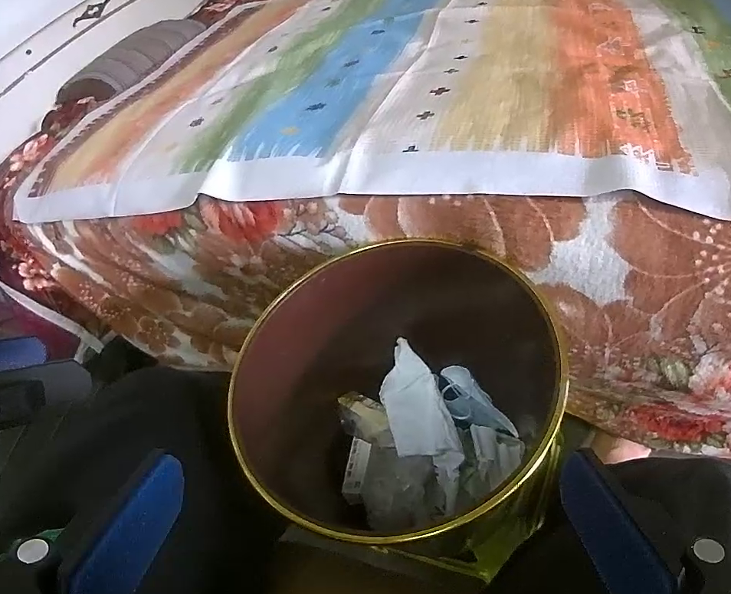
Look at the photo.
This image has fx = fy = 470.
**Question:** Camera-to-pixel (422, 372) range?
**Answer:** Approximately 44.8 cm

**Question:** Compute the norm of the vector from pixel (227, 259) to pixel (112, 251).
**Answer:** Approximately 22.6 cm

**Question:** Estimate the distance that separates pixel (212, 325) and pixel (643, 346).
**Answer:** Approximately 59.6 cm

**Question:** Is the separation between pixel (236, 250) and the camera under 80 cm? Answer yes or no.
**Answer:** Yes

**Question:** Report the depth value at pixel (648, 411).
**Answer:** Approximately 51.4 cm

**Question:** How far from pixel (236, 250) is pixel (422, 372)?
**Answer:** Approximately 23.1 cm

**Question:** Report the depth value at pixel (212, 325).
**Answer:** Approximately 71.0 cm

